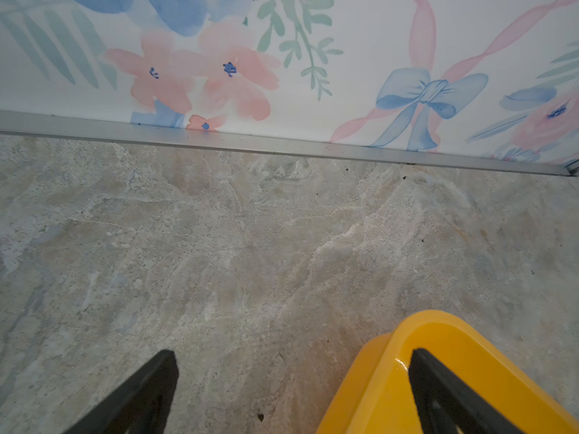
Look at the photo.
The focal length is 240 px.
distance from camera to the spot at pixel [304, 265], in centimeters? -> 22.8 centimeters
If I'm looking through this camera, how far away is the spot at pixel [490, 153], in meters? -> 0.425 meters
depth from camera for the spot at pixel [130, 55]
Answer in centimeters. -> 20.5 centimeters
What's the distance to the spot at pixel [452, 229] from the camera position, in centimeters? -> 30.6 centimeters
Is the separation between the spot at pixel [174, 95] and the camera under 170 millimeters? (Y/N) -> N
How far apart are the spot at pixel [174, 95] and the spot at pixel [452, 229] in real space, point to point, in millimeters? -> 350 millimeters
